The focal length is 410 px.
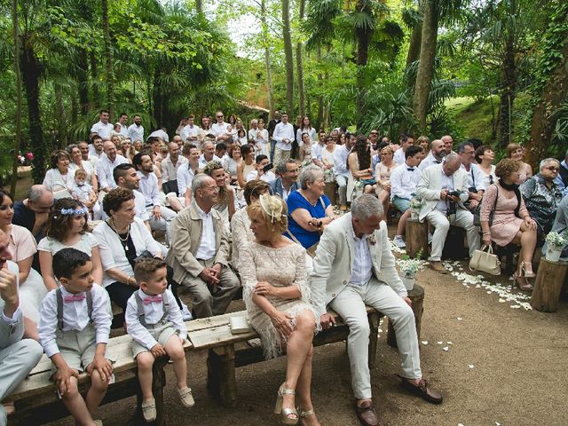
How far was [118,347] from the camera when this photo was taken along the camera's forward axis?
9.60 feet

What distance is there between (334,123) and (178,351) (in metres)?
16.8

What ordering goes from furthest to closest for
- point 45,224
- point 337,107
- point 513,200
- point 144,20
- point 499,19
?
1. point 337,107
2. point 144,20
3. point 499,19
4. point 513,200
5. point 45,224

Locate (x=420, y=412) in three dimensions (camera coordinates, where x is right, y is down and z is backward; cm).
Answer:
(107, 156, -323)

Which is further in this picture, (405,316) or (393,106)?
(393,106)

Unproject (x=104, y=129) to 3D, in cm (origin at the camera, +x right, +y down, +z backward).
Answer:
(-477, -223, -1094)

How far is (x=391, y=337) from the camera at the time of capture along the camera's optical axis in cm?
418

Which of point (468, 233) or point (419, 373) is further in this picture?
point (468, 233)

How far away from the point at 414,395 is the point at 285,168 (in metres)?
2.86

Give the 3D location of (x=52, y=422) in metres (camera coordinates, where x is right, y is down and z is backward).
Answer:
(-1.71, 1.55, -3.05)

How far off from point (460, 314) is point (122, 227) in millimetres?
3854

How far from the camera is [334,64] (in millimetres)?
18984

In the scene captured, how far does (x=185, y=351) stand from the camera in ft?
9.73

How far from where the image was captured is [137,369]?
2.83 metres

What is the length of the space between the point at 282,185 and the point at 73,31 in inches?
279

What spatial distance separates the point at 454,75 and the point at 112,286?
632 inches

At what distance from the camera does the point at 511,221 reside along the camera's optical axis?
18.2ft

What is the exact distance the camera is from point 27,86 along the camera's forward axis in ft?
34.3

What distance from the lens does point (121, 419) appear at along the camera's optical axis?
10.2 ft

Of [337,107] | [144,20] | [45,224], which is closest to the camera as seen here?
[45,224]

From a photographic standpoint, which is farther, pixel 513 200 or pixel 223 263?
pixel 513 200

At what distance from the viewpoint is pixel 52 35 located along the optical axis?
8891mm

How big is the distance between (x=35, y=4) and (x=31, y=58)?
7.46 ft
